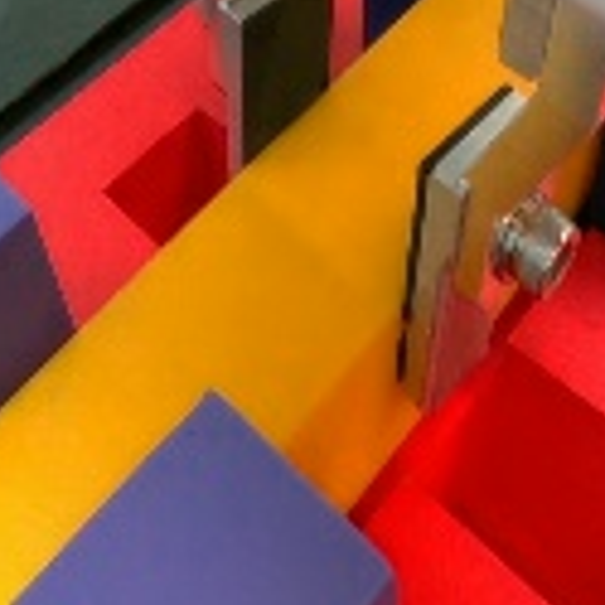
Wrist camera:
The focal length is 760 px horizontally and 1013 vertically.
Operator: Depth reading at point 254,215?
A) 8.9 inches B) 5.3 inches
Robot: B)
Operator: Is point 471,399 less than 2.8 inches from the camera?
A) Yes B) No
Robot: B)
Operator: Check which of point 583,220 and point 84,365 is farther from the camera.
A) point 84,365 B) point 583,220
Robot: B)
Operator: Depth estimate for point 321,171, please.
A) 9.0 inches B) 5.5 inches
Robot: B)
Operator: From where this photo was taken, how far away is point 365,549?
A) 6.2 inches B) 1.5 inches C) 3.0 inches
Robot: C)
